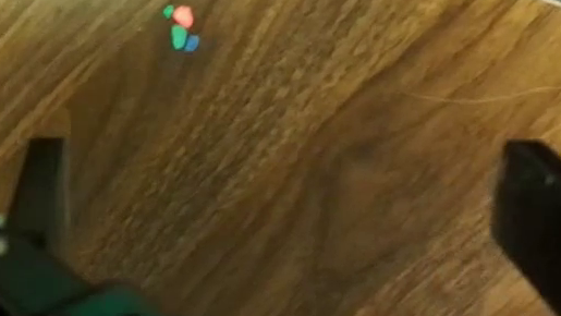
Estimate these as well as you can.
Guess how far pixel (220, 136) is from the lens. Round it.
12 inches.

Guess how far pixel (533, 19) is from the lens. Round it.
12 inches.

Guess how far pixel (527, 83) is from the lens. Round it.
13 inches.

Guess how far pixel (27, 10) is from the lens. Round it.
11 inches.

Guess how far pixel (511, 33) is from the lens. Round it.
12 inches.

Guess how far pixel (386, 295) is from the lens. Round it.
13 inches.

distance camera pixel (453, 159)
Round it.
13 inches.

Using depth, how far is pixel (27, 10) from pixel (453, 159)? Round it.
7 inches.

